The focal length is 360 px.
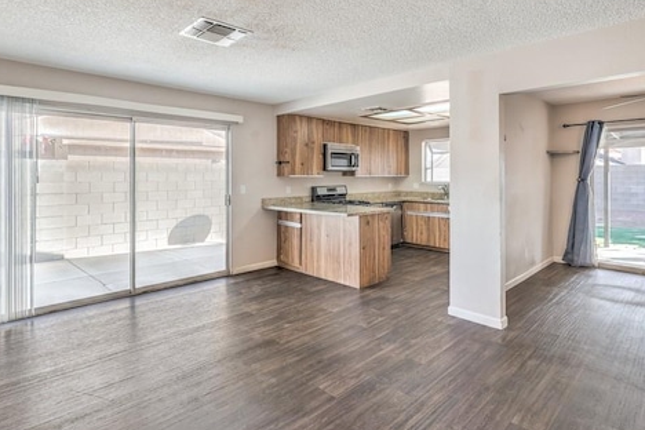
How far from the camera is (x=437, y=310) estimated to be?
3.71 meters

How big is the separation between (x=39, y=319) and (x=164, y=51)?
9.43 feet

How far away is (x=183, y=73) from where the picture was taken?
3.86 metres

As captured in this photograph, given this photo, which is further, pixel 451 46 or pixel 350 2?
pixel 451 46

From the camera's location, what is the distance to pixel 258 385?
249 cm

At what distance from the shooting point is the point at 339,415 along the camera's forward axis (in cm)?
215

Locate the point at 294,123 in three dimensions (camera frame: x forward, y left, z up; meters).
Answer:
(5.53, 0.42, 1.43)

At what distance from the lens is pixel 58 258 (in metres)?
4.00

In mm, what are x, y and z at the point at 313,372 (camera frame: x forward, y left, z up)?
(2616, 54, -1092)

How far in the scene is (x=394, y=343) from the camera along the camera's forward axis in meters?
3.03

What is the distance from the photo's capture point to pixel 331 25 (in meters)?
2.58

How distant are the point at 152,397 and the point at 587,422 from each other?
2.55 meters

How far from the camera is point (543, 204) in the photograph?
530cm

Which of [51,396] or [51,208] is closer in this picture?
[51,396]

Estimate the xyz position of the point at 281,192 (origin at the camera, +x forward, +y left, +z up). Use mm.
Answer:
(5834, 637, 380)

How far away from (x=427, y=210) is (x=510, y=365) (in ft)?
14.3

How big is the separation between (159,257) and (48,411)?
101 inches

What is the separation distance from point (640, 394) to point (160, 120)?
511cm

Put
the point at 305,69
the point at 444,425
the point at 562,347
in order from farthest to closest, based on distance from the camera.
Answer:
the point at 305,69 → the point at 562,347 → the point at 444,425

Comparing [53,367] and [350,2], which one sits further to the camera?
[53,367]

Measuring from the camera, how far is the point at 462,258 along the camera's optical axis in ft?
11.4

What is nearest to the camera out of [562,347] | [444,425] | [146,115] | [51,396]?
[444,425]

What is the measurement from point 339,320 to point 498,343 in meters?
1.38
